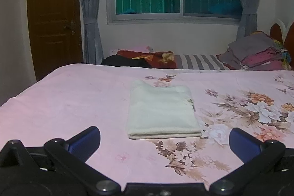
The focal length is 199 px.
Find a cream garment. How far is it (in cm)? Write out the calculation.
Position in the image: (161, 110)
Opposite edges: (128, 110), (193, 108)
Size in the image = sqrt((193 - 128)^2 + (110 - 108)^2) = 65 px
Real size ≈ 18.2 cm
Distance = focal length * real size / size in the image = 199 * 18.2 / 65 = 55.7 cm
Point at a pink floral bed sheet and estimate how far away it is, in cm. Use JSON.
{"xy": [63, 98], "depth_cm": 60.7}
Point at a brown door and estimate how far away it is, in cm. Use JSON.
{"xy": [54, 7], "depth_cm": 197.1}
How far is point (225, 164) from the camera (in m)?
0.36
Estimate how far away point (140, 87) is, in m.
0.65
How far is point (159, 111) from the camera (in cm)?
52.7
